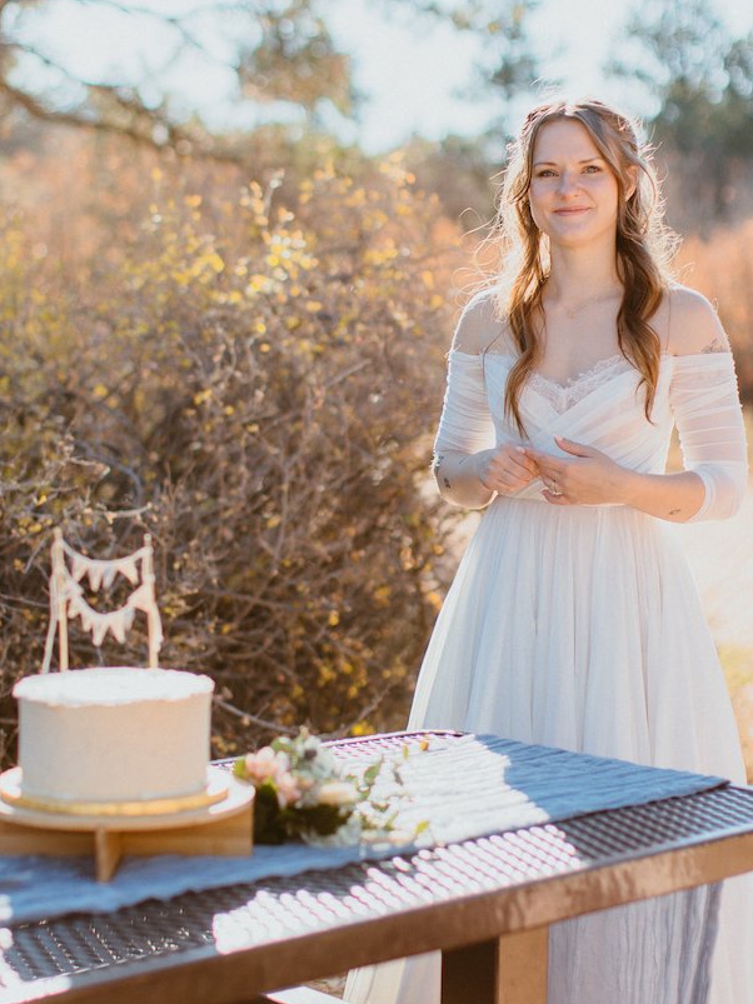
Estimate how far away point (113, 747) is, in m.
1.961
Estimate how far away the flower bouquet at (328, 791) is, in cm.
210.4
